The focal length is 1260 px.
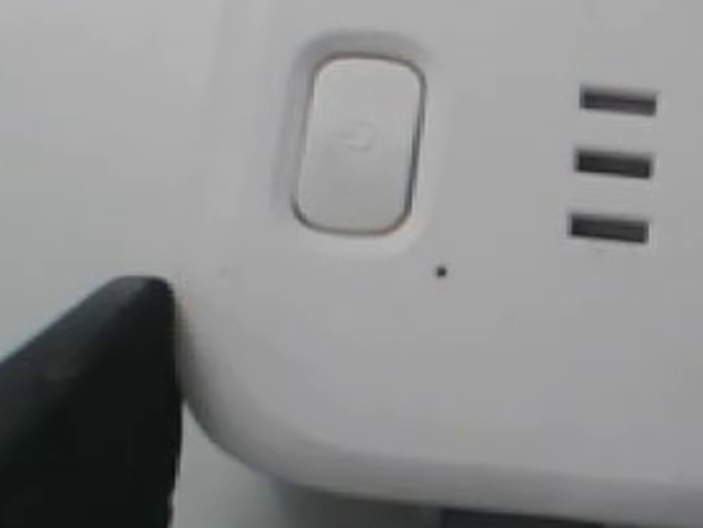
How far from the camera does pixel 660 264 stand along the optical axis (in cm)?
10.3

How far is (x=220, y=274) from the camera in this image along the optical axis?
0.355 ft

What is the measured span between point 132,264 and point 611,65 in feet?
0.218

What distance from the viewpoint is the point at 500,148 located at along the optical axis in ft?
0.349

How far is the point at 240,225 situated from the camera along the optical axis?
0.108 meters

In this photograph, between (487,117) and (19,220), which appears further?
(19,220)

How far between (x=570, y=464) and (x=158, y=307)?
0.125 feet

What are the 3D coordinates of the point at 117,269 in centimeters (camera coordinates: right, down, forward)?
(-2.6, 0.0, 15.0)

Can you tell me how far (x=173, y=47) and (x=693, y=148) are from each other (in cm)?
7.2

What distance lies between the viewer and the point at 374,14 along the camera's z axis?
0.359 ft

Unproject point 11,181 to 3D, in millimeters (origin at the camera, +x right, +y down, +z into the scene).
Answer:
(-38, -10, 153)

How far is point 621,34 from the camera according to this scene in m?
0.106

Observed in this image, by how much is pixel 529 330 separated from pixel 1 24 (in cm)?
8.4

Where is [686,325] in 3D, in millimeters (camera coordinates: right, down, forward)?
(27, 5, 103)

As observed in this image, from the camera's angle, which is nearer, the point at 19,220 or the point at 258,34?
the point at 258,34

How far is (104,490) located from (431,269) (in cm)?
3.0

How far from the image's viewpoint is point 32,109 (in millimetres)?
154

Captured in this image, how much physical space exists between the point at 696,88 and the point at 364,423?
0.128 feet

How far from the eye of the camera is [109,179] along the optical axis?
15.2cm

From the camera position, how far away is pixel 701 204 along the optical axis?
0.340 ft
